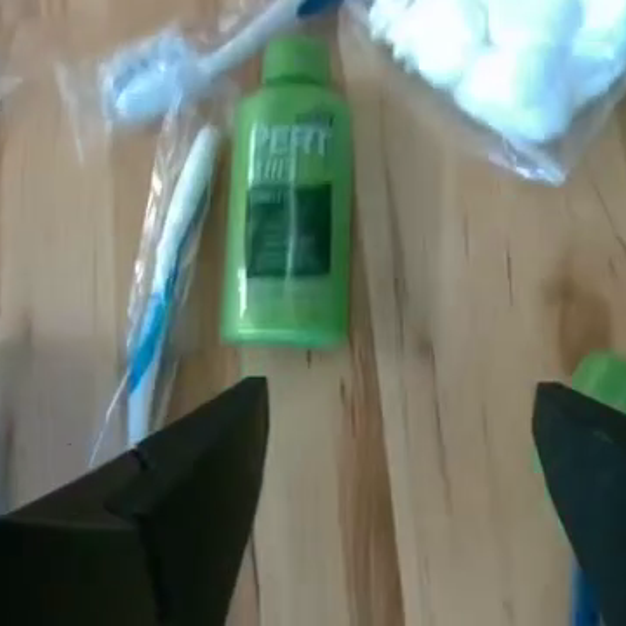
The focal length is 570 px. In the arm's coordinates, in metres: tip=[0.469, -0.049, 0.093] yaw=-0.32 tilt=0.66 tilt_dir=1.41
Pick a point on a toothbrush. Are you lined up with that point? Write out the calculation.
Toothbrush: pixel (167, 261)
Where the gripper would land if it went straight down: (413, 447)
Gap right in the picture ≈ -0.081 m
Gap up in the picture ≈ 0.062 m
Picture right, in the arm's axes = (cos(yaw), sin(yaw)) = (cos(-0.32), sin(-0.32)) = (0.949, -0.315)
Picture up, in the arm's axes = (-sin(yaw), cos(yaw)) = (0.315, 0.949)
Move = gap right * picture right + gap up * picture up = -0.081 * (0.949, -0.315) + 0.062 * (0.315, 0.949) = (-0.057, 0.084) m
Target = tip + move = (0.469, -0.049) + (-0.057, 0.084) = (0.412, 0.035) m
Distance to move = sqrt((-0.057)^2 + 0.084^2) = 0.102 m
Lined up (within 0.02 m)? 0.102 >= 0.02, so no
